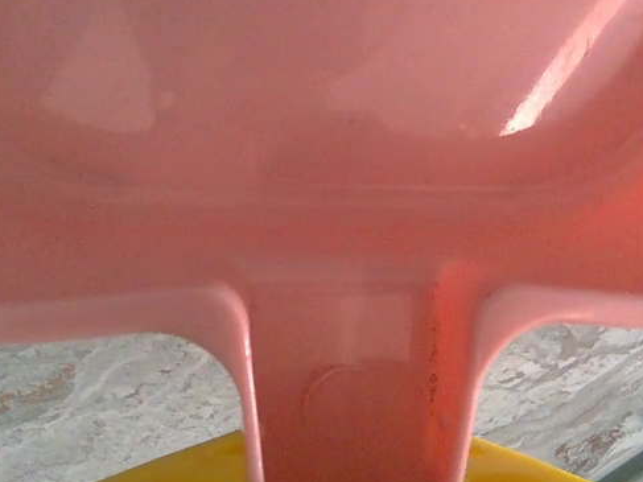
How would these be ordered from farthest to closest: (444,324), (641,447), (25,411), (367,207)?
(641,447) > (25,411) > (367,207) > (444,324)

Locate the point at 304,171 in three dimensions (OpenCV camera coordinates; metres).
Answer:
(-0.003, -0.011, 0.084)

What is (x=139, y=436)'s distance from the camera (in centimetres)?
13.8

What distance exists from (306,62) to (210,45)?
1.5cm

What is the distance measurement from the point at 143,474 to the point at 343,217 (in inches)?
1.77

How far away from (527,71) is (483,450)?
0.201ft

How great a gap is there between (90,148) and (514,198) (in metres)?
0.067

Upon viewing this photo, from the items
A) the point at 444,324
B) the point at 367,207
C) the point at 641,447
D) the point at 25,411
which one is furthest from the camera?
the point at 641,447

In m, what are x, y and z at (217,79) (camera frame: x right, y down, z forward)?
(-0.016, -0.025, 0.083)

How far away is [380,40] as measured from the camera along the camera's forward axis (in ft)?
0.270

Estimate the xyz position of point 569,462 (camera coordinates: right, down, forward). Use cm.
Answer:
(8.3, 7.4, 16.7)

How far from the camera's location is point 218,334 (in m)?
0.055

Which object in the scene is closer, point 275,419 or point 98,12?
point 275,419

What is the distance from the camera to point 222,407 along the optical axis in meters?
0.135

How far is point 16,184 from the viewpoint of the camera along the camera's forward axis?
0.079 metres

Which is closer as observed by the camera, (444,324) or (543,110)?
(444,324)

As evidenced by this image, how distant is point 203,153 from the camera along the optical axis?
8.3cm

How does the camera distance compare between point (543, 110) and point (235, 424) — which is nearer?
point (543, 110)

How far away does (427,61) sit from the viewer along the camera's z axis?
0.084 m

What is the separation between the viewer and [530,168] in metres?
0.085

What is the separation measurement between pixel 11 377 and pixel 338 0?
0.111 m

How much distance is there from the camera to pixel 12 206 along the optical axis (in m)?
0.074

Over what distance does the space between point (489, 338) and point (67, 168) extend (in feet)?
0.222
